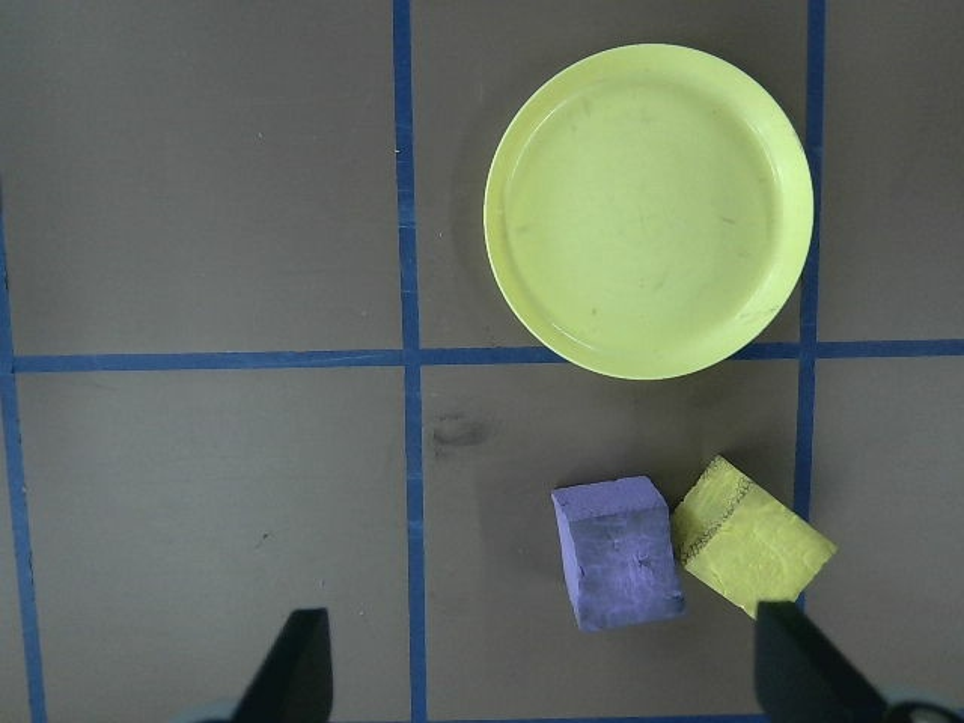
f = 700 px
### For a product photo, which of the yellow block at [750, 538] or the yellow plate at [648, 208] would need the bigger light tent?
the yellow plate

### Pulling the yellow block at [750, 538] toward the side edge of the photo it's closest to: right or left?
right

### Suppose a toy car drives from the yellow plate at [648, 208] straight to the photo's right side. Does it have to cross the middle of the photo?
no

